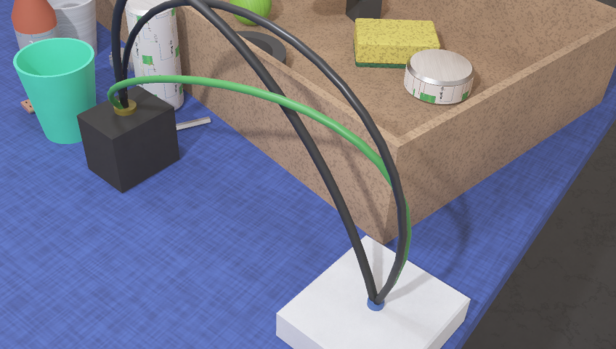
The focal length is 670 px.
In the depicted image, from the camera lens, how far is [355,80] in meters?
0.865

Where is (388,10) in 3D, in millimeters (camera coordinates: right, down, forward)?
(122, -249, 1020)

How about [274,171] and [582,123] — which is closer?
[274,171]

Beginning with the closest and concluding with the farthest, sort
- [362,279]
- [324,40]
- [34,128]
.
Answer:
1. [362,279]
2. [34,128]
3. [324,40]

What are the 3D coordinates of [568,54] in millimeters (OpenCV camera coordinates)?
(274, -127, 706)

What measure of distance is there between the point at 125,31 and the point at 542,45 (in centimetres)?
55.4

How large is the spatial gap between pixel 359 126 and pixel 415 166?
6.3 cm

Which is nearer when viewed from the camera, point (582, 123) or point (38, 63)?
point (38, 63)

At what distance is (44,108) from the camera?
70.9 centimetres

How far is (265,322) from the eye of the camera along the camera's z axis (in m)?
0.571

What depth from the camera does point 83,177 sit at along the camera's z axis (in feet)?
2.310

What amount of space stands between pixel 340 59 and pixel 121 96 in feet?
1.137

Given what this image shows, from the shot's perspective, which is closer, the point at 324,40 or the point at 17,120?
the point at 17,120

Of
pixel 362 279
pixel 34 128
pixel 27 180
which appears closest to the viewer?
pixel 362 279

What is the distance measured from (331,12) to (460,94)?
281mm

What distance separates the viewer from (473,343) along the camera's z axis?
4.440ft

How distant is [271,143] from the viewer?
2.388ft

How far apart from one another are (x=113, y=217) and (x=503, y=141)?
41.0 cm

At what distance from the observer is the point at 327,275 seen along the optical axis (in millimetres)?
570

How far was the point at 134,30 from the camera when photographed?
1.931 ft

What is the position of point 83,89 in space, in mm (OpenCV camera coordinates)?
(-238, -90, 710)

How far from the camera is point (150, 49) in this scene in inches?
28.93

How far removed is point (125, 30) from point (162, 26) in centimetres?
20.4
